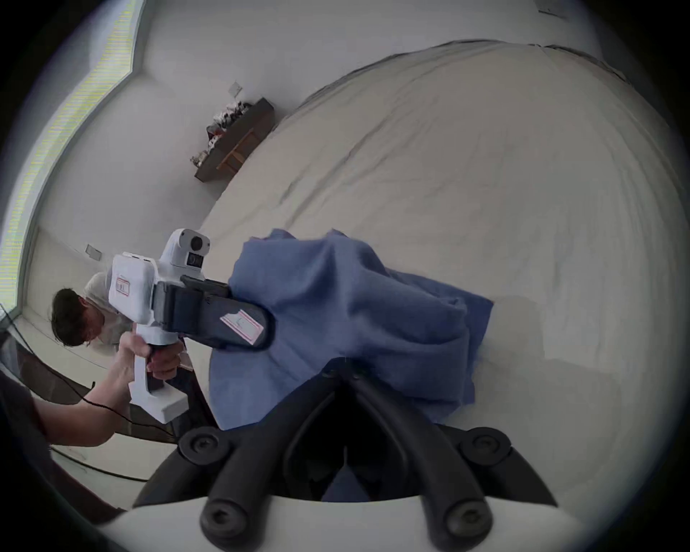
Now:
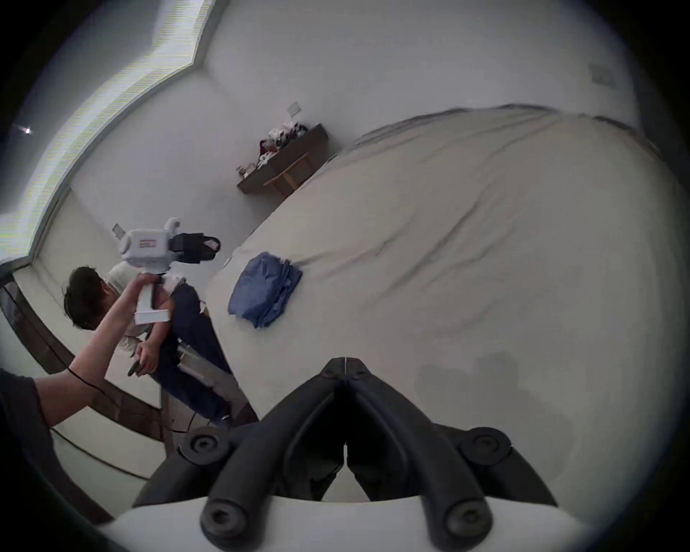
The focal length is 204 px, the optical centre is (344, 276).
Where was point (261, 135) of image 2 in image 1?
[207, 123]
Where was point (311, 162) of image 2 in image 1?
[258, 136]
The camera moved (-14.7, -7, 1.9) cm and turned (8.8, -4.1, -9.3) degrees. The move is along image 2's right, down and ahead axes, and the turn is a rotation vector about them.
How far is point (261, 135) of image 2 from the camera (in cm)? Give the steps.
Same point in image 1: (207, 123)
Lens distortion: too large to triangulate
Depth by eye ≈ 180.2 cm
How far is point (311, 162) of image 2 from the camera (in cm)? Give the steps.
Same point in image 1: (258, 136)
Lens distortion: too large to triangulate
Depth by eye ≈ 149.4 cm
